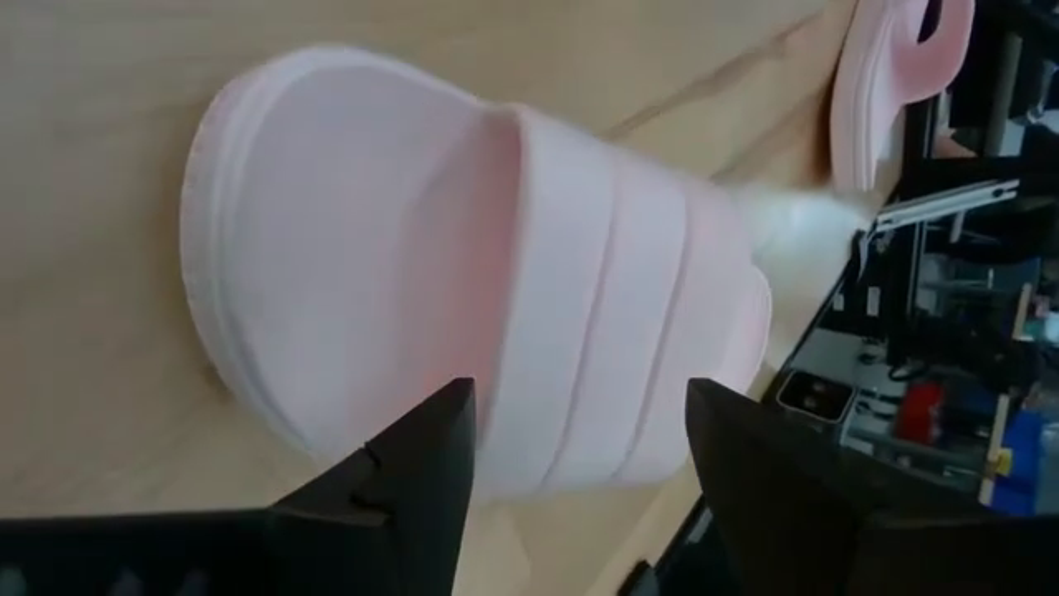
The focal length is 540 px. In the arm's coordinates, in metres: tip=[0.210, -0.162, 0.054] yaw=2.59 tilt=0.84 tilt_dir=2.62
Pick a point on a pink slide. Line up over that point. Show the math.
Pink slide: at (427, 240)
Going straight down, the gripper lands at: (535, 377)
Gap right in the picture ≈ -0.004 m
Gap up in the picture ≈ 0.027 m
Picture right, in the arm's axes = (cos(yaw), sin(yaw)) = (cos(2.59), sin(2.59)) = (-0.852, 0.524)
Picture up, in the arm's axes = (-sin(yaw), cos(yaw)) = (-0.524, -0.852)
Move = gap right * picture right + gap up * picture up = -0.004 * (-0.852, 0.524) + 0.027 * (-0.524, -0.852) = (-0.011, -0.025) m
Goal = tip + move = (0.210, -0.162) + (-0.011, -0.025) = (0.199, -0.187) m
Length of the move = sqrt((-0.011)^2 + (-0.025)^2) = 0.027 m
Lined up before moving (within 0.02 m)? 0.027 >= 0.02, so no
